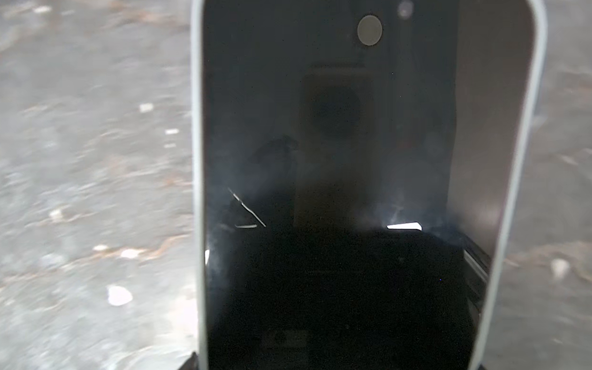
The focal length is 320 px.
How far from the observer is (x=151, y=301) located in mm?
127

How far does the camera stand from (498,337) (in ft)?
0.328

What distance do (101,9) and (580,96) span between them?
0.157 metres

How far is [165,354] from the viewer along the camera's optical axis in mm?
129

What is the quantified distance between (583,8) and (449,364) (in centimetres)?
10.5

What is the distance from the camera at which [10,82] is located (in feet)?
0.421

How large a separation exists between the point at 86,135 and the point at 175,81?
0.129 feet

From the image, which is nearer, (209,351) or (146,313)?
(209,351)

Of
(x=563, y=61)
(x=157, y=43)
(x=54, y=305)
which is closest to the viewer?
(x=563, y=61)

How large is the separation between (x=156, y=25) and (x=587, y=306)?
0.547ft

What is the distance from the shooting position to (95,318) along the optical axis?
133 mm

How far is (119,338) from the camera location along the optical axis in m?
0.132

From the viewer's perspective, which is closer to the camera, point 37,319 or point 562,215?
point 562,215

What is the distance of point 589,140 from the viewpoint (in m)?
0.088

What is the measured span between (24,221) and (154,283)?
0.055 meters

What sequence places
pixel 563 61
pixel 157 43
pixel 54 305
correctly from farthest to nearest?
pixel 54 305
pixel 157 43
pixel 563 61

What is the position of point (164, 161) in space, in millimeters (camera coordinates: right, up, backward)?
(-45, 8, -119)

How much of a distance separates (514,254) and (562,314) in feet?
0.082

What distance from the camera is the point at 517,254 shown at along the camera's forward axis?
0.096 metres

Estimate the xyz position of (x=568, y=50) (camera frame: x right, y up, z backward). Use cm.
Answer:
(8.1, 3.8, -8.7)

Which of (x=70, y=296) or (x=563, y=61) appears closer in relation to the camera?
(x=563, y=61)

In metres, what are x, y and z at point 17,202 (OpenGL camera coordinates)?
(-0.105, -0.006, -0.134)

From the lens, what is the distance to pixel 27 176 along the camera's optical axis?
13.2cm
